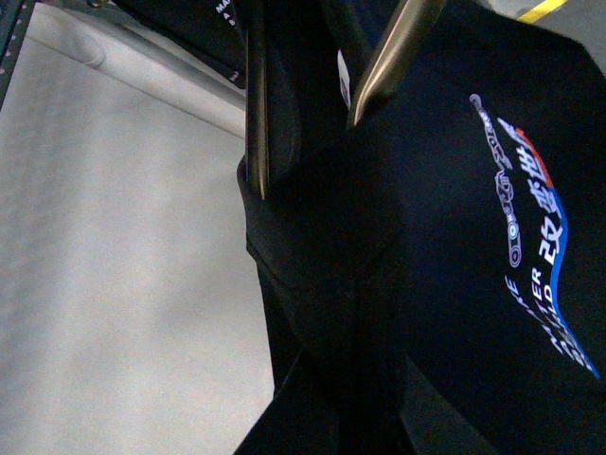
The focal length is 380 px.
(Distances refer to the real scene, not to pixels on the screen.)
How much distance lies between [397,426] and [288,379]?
0.020 meters

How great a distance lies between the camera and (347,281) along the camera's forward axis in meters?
0.062

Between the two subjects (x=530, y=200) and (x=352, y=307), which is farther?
(x=530, y=200)

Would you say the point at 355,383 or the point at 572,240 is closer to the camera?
the point at 355,383

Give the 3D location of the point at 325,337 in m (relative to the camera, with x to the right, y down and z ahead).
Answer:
(0.004, 0.019, 0.068)

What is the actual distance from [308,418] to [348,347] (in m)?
0.013

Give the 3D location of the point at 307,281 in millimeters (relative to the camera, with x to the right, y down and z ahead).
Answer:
(1, 9, 68)

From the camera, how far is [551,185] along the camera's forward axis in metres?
0.307

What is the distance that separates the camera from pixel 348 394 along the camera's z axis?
0.066 m

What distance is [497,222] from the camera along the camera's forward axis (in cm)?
29.0

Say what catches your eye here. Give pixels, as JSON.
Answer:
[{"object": "clothes", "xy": [454, 285]}]

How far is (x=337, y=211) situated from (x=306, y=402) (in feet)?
0.106

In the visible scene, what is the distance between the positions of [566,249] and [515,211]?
0.167 ft

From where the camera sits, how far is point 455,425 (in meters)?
0.062

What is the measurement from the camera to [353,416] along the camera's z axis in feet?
0.218

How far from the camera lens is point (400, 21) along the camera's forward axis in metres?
0.065

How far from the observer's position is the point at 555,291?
28.2 centimetres

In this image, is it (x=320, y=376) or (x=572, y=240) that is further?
(x=572, y=240)
